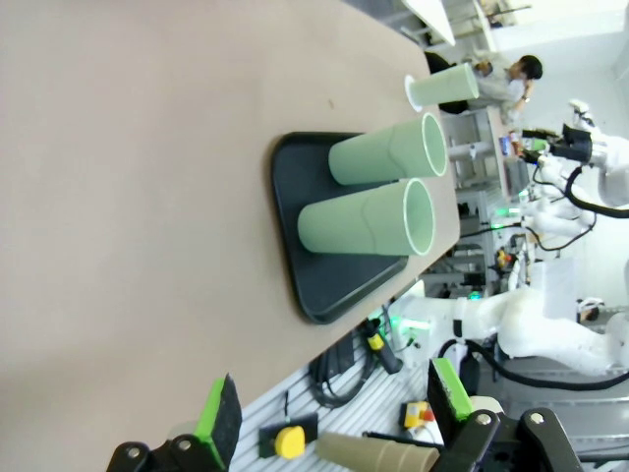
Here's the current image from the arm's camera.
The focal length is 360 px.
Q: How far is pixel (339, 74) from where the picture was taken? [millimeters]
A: approx. 574 millimeters
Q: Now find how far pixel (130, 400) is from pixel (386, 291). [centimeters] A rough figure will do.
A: approx. 48 centimeters
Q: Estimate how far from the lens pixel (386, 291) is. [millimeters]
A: approx. 641 millimeters
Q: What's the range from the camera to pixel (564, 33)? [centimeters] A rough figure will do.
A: approx. 255 centimeters
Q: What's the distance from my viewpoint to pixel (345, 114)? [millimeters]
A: approx. 579 millimeters
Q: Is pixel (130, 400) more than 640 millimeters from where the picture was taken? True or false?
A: false
